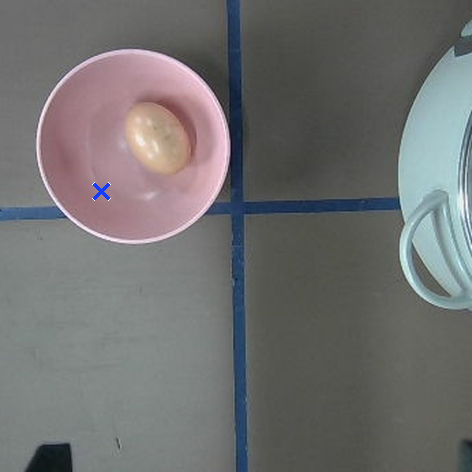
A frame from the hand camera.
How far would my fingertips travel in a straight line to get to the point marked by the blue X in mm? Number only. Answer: 343
